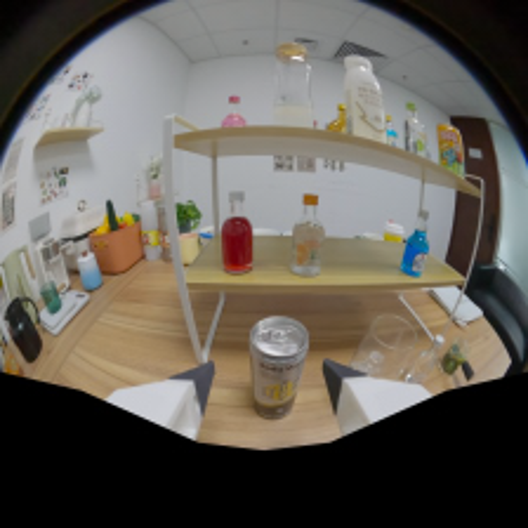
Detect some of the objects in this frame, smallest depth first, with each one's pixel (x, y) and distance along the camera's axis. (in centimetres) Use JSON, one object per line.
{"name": "silver beverage can", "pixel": [279, 345], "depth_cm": 16.6}
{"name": "clear glass cup", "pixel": [390, 340], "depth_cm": 21.5}
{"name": "clear bottle with orange cap", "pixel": [307, 234], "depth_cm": 22.9}
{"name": "red liquid bottle", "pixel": [236, 234], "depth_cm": 23.3}
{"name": "blue liquid bottle", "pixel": [416, 251], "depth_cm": 23.4}
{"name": "pink bottle", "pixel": [234, 119], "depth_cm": 26.1}
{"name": "wooden two-tier shelf", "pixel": [350, 265], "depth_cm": 28.4}
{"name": "orange basket", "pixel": [119, 251], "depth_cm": 54.6}
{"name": "white bottle", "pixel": [149, 215], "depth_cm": 61.7}
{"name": "green potted plant", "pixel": [189, 215], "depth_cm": 132.4}

